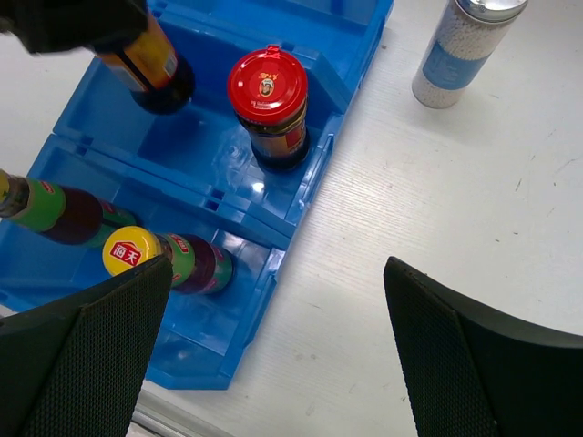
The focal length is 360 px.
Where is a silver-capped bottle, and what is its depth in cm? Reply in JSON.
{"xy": [472, 26], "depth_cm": 29.6}
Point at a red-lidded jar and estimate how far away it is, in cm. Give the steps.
Pixel: (268, 81)
Edge pixels: (241, 123), (307, 94)
Size in the image = √((307 − 241)² + (123 − 94)²) = 72 px
Actual size ≈ 6.0 cm
Depth = focal length × actual size / size in the image = 360 × 6.0 / 72 = 30.0 cm
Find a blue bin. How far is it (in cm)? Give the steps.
Pixel: (94, 155)
Edge pixels: (68, 103), (307, 206)
Size in the image = √((307 − 68)² + (206 − 103)²) = 260 px
Actual size ≈ 24.6 cm
Depth = focal length × actual size / size in the image = 360 × 24.6 / 260 = 34.1 cm
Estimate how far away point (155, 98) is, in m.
0.334
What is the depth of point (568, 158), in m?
0.398
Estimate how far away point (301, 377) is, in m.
0.375
